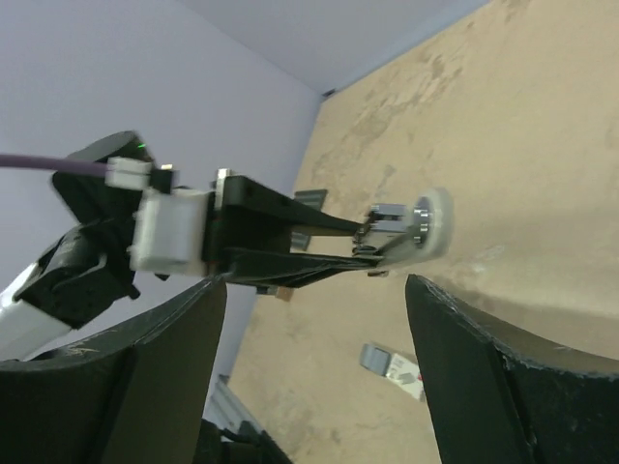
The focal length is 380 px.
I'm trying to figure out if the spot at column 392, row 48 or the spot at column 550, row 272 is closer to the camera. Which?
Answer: spot at column 550, row 272
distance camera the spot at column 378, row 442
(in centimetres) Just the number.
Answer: 42.5
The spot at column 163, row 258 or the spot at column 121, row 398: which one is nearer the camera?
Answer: spot at column 121, row 398
